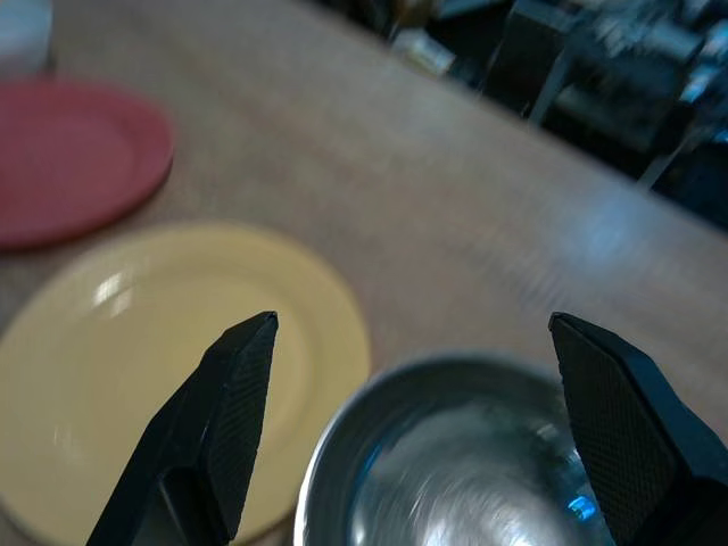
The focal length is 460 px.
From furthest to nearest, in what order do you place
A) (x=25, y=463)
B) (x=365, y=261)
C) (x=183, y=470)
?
(x=365, y=261), (x=25, y=463), (x=183, y=470)

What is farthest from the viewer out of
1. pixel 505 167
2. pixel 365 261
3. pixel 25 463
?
pixel 505 167

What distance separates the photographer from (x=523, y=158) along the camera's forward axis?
0.52m

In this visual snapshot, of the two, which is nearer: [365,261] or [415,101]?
[365,261]

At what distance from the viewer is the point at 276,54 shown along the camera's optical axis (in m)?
0.59

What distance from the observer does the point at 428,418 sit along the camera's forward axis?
0.25 meters

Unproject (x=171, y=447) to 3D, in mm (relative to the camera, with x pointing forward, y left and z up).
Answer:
(65, 28, -26)

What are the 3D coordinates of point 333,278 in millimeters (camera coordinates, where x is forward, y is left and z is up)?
(349, 25, -7)

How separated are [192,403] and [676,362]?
0.40 metres

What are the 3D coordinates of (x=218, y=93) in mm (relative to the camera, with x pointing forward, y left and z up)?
(510, 167, 197)

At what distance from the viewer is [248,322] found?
0.10 metres

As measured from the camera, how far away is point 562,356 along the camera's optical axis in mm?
106

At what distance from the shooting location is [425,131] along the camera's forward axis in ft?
1.72

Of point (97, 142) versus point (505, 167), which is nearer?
point (97, 142)

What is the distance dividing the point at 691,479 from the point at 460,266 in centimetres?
33.0

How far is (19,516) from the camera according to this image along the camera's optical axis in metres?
0.22

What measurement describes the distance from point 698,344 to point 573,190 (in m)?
0.20

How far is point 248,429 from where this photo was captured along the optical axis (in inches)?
3.34

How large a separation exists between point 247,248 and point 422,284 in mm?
141

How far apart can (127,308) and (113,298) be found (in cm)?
1.3

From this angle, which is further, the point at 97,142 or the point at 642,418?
the point at 97,142

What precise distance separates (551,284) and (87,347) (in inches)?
13.86

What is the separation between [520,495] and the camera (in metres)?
0.25
